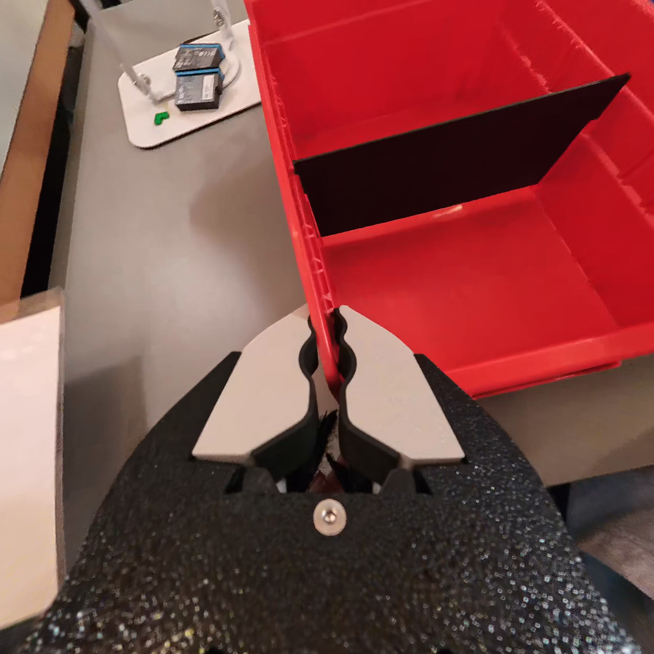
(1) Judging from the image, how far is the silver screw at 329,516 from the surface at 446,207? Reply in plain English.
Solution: The surface at 446,207 lies at a distance from the silver screw at 329,516 of about 23.5 centimetres.
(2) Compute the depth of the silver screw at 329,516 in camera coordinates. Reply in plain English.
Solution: Relative to the camera, the silver screw at 329,516 sits at a depth of 5.2 centimetres.
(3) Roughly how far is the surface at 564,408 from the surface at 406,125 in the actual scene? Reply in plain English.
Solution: As the crow flies, the surface at 564,408 to the surface at 406,125 is 27.8 centimetres.
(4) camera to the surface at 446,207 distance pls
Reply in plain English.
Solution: The surface at 446,207 lies at roughly 22.1 centimetres from the camera.
